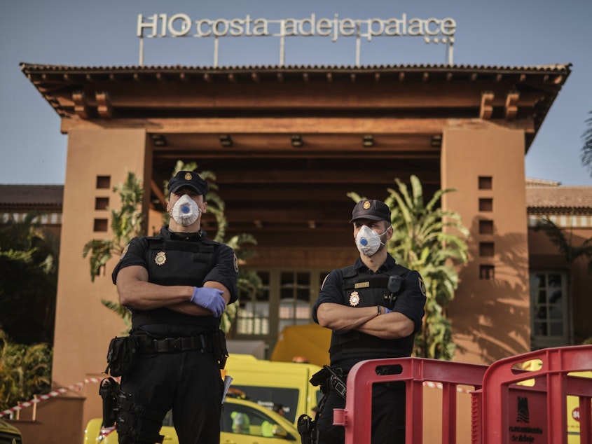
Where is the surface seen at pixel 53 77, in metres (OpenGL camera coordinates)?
(-4.65, 2.78, -15.34)

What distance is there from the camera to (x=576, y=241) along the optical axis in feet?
64.4

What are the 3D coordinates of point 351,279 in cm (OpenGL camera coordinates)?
(36, -37, -523)

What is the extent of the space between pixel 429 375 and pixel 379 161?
15.0 metres

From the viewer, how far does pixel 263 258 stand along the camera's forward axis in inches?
876

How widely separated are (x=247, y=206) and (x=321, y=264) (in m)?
2.59

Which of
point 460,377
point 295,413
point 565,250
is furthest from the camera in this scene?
point 565,250

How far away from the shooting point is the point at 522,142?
49.4 feet

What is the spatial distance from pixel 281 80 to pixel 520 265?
564cm

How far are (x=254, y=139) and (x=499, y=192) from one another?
487cm

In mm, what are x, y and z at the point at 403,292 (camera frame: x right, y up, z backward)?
(682, -445, -5047)

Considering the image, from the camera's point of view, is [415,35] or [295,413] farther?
[415,35]

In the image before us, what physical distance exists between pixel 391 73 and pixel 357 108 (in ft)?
3.45

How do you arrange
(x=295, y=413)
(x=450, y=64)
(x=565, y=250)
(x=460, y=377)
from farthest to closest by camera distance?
(x=565, y=250)
(x=450, y=64)
(x=295, y=413)
(x=460, y=377)

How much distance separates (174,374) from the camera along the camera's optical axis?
4.59 meters

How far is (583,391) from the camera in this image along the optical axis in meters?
4.35

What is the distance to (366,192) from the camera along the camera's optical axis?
20.3 meters

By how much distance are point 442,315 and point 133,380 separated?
35.3 ft

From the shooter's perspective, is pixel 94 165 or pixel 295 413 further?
pixel 94 165

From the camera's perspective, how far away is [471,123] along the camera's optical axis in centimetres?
1532

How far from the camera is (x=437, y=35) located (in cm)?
1728

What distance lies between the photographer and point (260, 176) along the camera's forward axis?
18.9 m

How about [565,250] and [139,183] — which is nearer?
[139,183]
